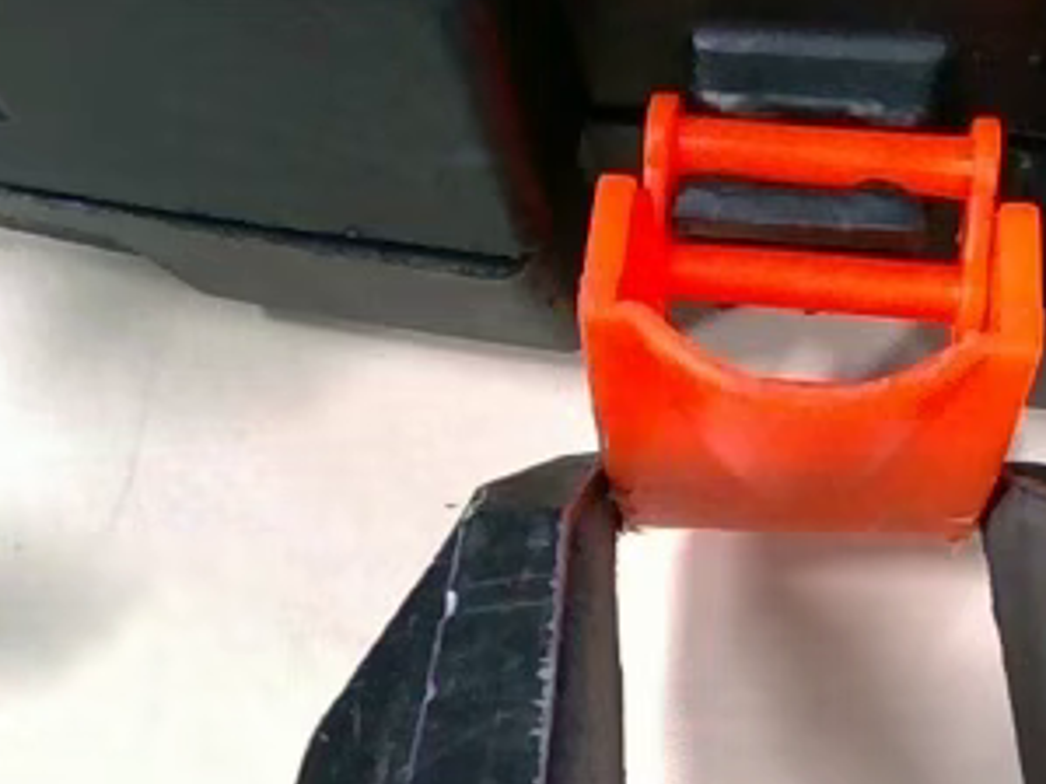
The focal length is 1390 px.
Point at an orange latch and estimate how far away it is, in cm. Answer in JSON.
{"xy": [715, 442], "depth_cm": 9.8}
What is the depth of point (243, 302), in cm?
13.6
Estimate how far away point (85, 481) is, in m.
0.131
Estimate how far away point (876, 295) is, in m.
0.091
